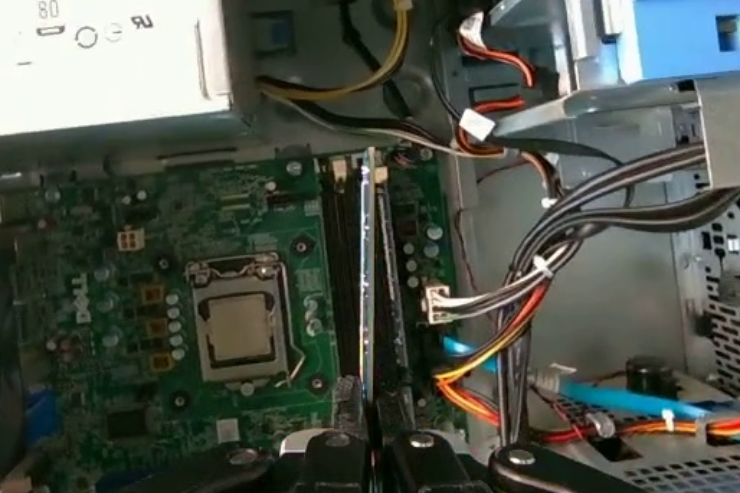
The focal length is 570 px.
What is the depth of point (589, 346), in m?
0.34
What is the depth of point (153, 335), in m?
0.30
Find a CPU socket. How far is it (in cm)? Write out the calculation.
Pixel: (238, 291)
Edge pixels: (234, 256), (250, 379)
Size in the image = √((250 - 234)² + (379 - 256)²) = 124 px
Physical size ≈ 6.6 cm
Depth = focal length × physical size / size in the image = 570 × 6.6 / 124 = 30.3 cm
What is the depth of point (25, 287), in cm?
30.7
